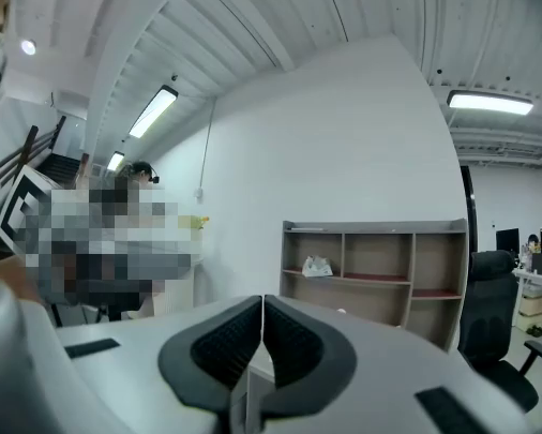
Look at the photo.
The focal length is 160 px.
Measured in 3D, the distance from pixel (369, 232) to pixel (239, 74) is 198 cm.
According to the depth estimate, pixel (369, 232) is 66 cm from the camera.
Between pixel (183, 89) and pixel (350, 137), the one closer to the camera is pixel (350, 137).
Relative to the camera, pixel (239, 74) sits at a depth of 143 cm.
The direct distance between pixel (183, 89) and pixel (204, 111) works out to 39 cm.
